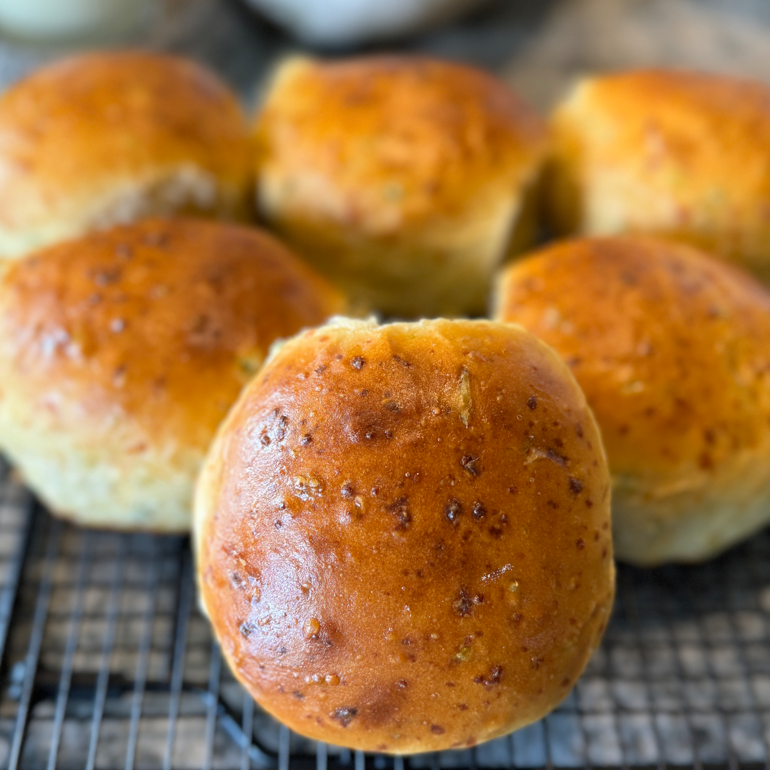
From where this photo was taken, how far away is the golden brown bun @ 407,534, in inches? About 8.9 in.
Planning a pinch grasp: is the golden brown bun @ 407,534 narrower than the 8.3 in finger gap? Yes
